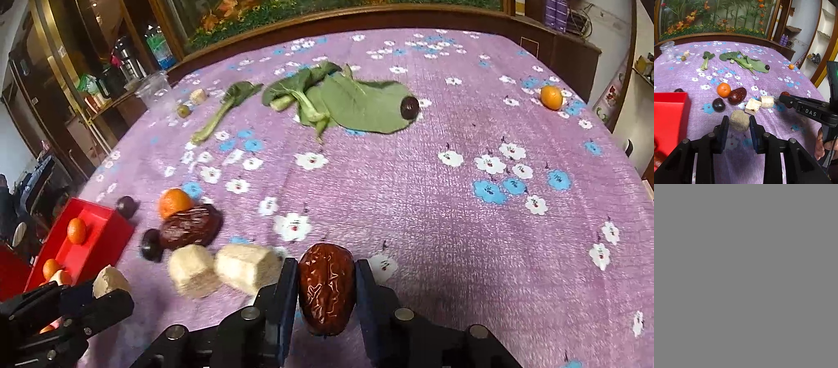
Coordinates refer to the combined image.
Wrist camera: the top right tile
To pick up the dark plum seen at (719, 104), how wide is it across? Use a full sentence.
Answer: Width-wise, the dark plum seen at (719, 104) comes in at 1.0 inches.
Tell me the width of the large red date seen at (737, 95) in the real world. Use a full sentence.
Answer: The physical width of the large red date seen at (737, 95) comes out to 1.2 inches.
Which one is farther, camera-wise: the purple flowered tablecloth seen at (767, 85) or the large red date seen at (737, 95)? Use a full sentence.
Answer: Of the two, the purple flowered tablecloth seen at (767, 85) and the large red date seen at (737, 95), the farther is the purple flowered tablecloth.
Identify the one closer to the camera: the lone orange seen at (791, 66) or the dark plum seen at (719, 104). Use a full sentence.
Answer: The nearer to the camera, of the lone orange seen at (791, 66) and the dark plum seen at (719, 104), is the dark plum.
